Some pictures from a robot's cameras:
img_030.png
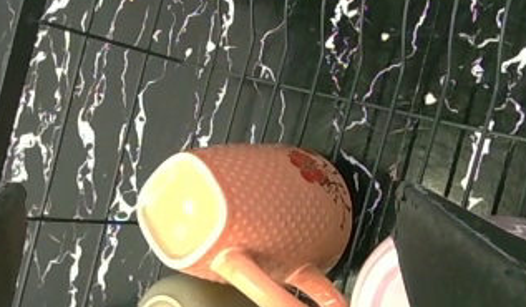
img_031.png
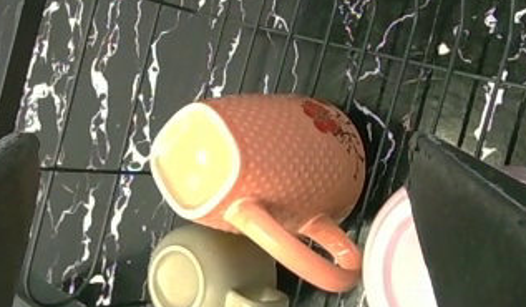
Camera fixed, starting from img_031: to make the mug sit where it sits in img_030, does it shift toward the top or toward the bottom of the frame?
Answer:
Toward the bottom.
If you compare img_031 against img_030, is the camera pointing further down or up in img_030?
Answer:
Up.
